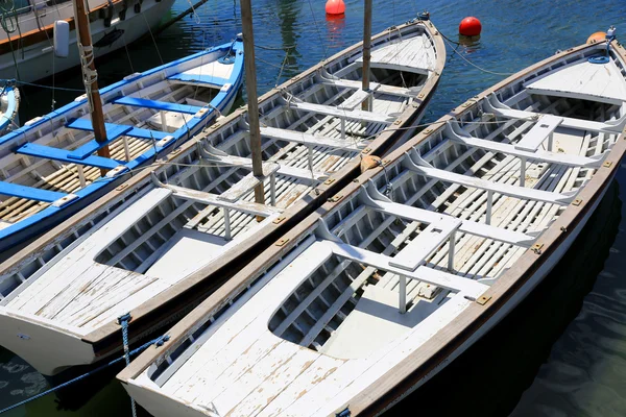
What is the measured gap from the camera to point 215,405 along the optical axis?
24.8 feet

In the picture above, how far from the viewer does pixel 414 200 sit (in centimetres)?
1255

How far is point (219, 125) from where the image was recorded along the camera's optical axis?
13773mm

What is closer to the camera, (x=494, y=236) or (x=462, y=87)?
(x=494, y=236)

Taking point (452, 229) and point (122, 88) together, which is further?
point (122, 88)

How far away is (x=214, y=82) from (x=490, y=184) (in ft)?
27.0

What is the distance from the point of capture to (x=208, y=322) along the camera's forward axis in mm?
8727

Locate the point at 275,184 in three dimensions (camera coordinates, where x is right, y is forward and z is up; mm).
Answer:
(-716, 13688, 474)

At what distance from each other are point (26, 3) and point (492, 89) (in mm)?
14633

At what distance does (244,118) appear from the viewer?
14.4 metres

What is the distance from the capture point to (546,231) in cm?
1032

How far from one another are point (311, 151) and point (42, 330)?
247 inches

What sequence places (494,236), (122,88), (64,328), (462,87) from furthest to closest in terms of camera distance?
(462,87)
(122,88)
(494,236)
(64,328)

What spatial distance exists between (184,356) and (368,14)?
9620 millimetres

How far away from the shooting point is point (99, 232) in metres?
10.8

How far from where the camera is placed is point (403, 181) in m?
12.5

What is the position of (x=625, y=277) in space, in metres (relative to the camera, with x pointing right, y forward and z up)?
(5.59, 12.67, -1.24)

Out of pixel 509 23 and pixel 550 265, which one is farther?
pixel 509 23

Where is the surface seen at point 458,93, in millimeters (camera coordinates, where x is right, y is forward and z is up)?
(4324, 21047, 3425)

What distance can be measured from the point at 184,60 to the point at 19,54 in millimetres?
6317

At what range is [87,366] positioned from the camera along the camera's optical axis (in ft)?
31.2

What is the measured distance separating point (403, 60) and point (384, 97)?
1014 mm

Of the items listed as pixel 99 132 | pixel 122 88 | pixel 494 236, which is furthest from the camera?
pixel 122 88
